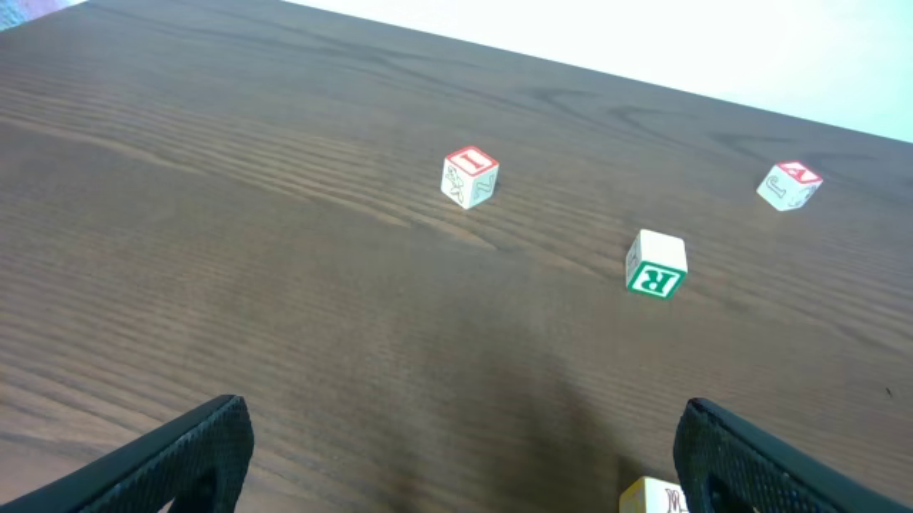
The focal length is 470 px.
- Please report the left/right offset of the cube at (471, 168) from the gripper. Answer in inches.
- right: 0.3 inches
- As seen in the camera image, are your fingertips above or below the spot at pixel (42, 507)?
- above
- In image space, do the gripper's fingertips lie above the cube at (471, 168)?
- no
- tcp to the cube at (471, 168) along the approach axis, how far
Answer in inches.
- 10.1 inches
